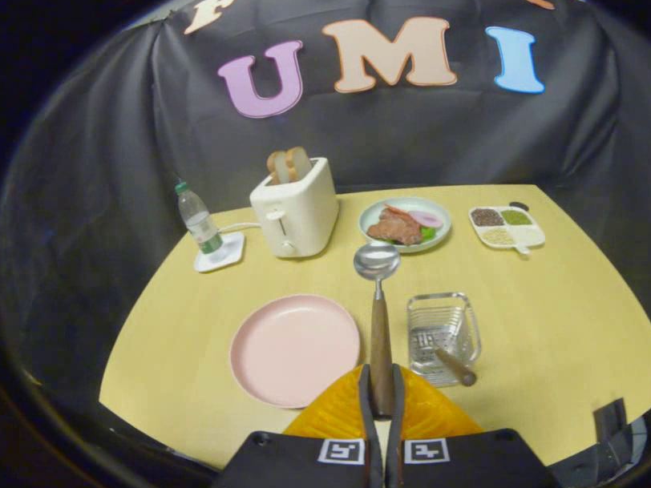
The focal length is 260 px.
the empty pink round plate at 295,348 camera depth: 37 cm
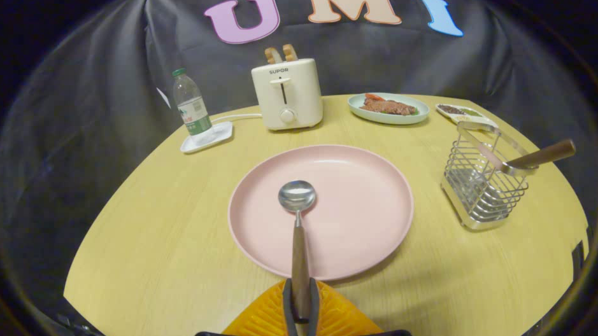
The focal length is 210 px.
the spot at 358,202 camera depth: 23 cm
